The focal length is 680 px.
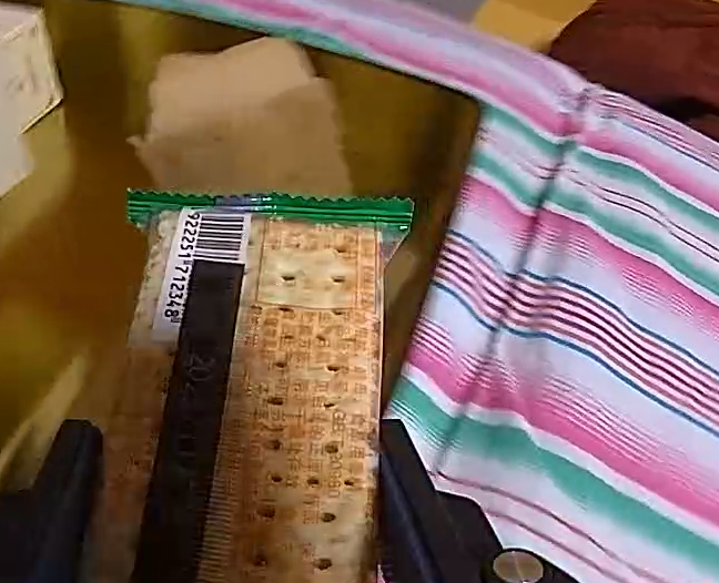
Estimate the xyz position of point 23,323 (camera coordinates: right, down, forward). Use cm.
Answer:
(-12.5, 1.3, 23.4)

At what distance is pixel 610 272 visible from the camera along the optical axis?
291 millimetres

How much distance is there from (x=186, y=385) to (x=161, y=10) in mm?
226

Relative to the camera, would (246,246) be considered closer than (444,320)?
Yes

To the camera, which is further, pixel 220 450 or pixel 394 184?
pixel 394 184

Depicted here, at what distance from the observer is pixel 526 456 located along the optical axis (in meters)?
0.229

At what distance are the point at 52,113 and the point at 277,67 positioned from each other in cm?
16.0

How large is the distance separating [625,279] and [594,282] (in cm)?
2.0

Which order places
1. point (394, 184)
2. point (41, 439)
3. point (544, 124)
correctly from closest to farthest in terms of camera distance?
1. point (41, 439)
2. point (394, 184)
3. point (544, 124)

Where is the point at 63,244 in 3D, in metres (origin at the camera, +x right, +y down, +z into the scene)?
(-0.120, -0.019, 0.260)

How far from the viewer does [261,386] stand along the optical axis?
11.6 cm

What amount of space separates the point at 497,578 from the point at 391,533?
23mm

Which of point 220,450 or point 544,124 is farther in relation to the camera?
point 544,124

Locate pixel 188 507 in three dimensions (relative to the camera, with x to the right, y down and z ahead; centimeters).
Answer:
(-2.6, 3.4, 10.0)

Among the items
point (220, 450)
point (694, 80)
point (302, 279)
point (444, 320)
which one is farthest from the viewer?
point (694, 80)

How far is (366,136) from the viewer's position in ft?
0.962

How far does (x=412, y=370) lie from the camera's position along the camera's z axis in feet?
0.822

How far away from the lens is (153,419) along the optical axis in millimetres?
109

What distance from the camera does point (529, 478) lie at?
22.4cm

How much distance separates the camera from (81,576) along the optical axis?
0.297ft

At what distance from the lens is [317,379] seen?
11.8 centimetres

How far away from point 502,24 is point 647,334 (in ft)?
2.118

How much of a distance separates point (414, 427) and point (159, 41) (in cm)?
20.4
